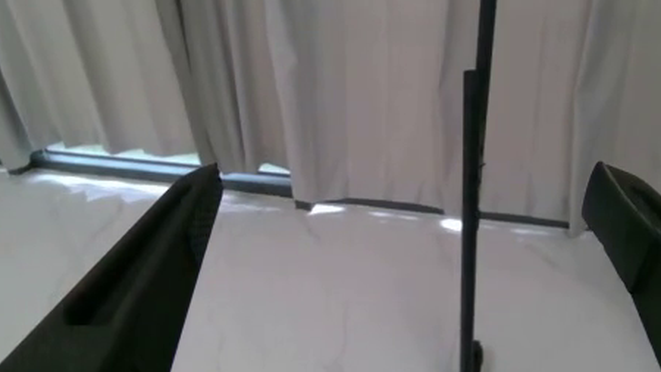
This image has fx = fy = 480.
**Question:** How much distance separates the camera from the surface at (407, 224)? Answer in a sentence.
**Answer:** The surface at (407, 224) lies at roughly 5.3 ft from the camera.

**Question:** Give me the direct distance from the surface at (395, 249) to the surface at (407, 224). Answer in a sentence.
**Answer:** The estimated distance from the surface at (407, 224) to the surface at (395, 249) is 0.5 ft.

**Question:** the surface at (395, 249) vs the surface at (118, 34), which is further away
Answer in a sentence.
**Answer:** For the surface at (395, 249) versus the surface at (118, 34), the deeper object is the surface at (118, 34).

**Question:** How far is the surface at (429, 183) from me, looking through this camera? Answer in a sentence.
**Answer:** The camera is separated from the surface at (429, 183) by 5.4 ft.

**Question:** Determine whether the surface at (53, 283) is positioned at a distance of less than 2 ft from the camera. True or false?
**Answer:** false

